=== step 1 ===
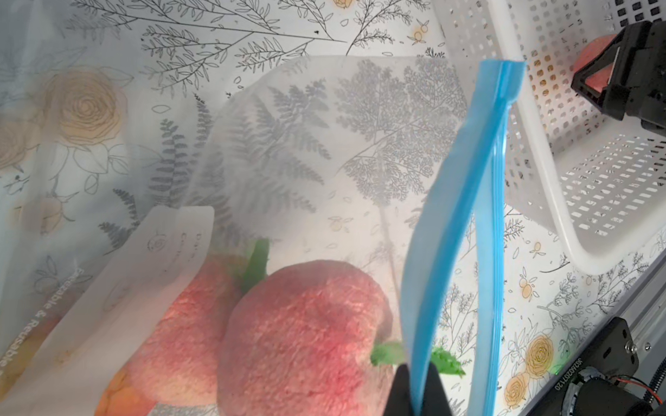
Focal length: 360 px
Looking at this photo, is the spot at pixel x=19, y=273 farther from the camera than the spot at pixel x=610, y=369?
nope
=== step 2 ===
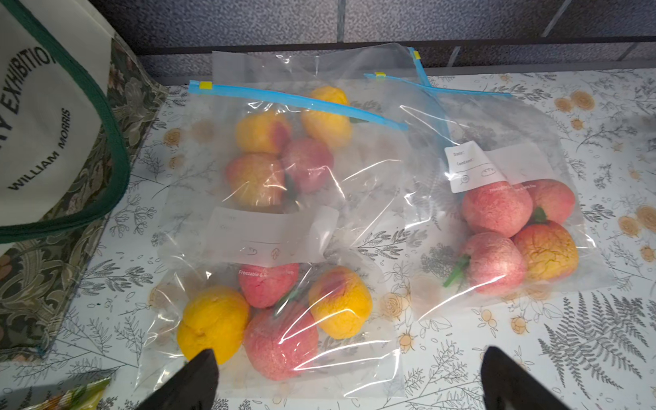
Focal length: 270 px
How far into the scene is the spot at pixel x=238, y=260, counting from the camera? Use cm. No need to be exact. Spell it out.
twenty-six centimetres
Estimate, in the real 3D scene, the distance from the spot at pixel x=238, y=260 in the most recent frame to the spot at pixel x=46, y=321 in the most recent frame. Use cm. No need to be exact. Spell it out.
twenty-two centimetres
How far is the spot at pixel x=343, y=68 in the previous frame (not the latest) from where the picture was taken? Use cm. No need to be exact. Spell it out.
twenty-seven centimetres
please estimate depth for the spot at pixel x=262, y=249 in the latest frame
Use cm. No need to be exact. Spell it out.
twenty-six centimetres
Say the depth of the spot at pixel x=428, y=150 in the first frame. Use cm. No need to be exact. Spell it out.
twenty-nine centimetres
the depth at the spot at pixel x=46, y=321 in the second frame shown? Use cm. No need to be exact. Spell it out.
thirty centimetres
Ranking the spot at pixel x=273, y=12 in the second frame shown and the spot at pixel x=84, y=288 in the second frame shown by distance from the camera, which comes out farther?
the spot at pixel x=273, y=12 in the second frame shown
